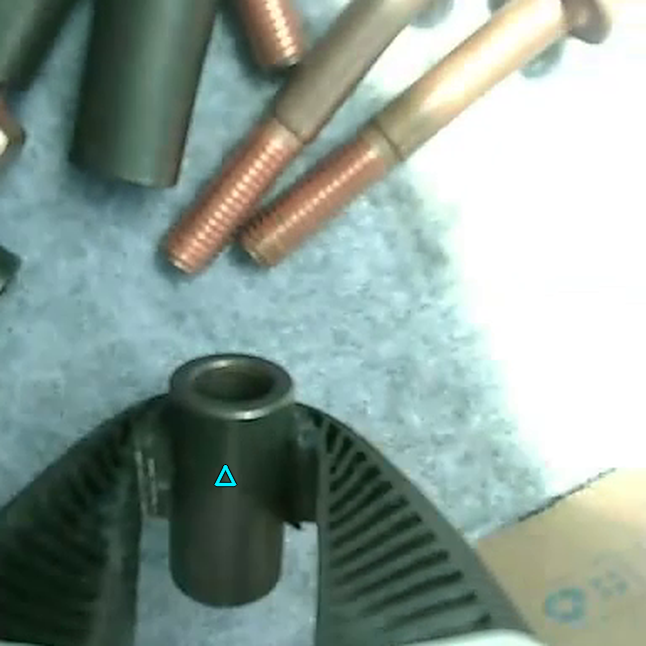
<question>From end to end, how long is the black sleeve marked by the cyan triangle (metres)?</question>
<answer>Around 0.039 m</answer>
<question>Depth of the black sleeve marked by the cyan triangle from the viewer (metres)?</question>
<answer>Around 0.111 m</answer>
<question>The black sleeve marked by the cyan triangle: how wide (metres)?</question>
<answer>Around 0.018 m</answer>
